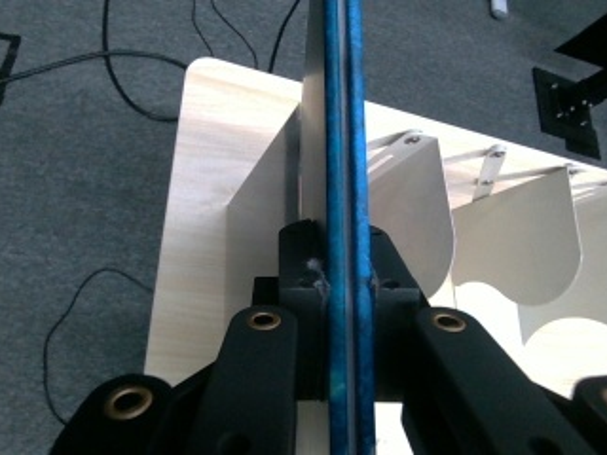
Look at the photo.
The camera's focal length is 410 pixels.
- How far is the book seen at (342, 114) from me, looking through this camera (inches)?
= 3.5
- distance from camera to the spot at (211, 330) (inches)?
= 12.8
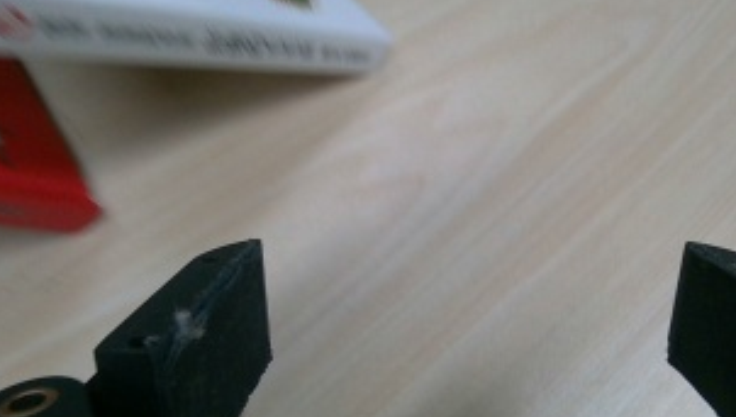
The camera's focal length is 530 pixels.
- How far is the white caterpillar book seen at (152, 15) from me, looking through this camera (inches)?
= 5.4
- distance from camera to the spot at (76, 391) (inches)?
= 2.6
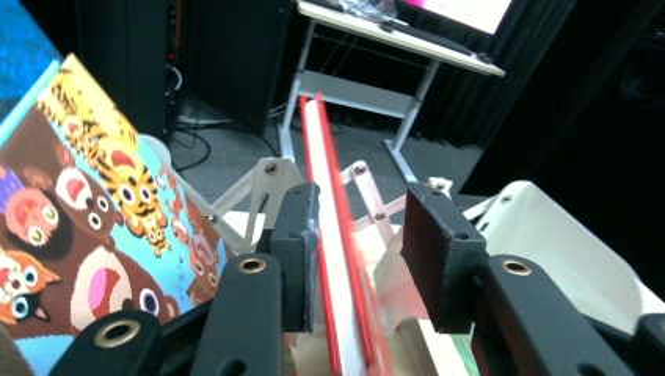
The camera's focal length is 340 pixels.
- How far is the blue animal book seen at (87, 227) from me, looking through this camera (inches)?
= 4.2
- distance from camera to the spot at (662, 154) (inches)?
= 48.2
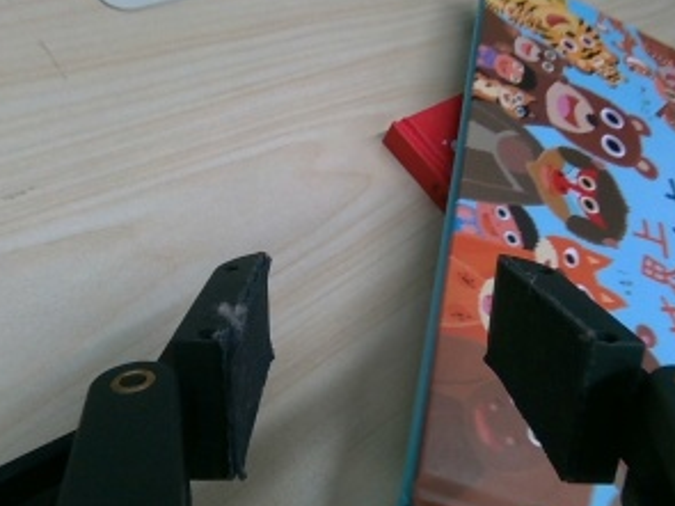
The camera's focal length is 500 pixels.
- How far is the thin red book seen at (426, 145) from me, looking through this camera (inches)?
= 7.7
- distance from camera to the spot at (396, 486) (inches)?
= 5.5
